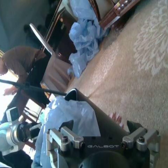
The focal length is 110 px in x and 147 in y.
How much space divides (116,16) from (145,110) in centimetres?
66.5

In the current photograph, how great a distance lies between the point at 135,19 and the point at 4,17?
7.736 ft

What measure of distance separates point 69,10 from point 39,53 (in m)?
1.015

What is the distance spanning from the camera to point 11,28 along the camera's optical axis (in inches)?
88.36

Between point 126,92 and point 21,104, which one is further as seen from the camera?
point 21,104

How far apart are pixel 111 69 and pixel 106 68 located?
97mm

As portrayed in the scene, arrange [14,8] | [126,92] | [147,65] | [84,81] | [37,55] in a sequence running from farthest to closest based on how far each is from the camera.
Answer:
[14,8] → [37,55] → [84,81] → [126,92] → [147,65]

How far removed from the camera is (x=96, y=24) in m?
1.272

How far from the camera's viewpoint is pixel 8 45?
2.304 meters

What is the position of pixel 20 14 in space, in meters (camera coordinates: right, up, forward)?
(-1.158, 0.961, 2.207)

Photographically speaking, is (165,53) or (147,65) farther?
(147,65)

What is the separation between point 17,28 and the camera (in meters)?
2.243

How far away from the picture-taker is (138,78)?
525 mm

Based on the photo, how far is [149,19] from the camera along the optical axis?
0.649 m

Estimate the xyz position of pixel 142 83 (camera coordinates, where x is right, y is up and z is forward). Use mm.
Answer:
(261, 1, 483)

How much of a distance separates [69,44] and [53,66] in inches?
21.57

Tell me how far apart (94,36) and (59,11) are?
4.162 ft

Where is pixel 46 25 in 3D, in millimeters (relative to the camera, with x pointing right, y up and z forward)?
(-711, 851, 2264)

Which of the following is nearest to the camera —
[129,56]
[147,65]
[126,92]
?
[147,65]

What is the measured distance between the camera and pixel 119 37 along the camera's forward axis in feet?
3.118

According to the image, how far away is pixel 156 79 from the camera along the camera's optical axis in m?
0.428

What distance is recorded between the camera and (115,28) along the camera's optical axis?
113.1cm

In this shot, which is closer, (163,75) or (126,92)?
(163,75)
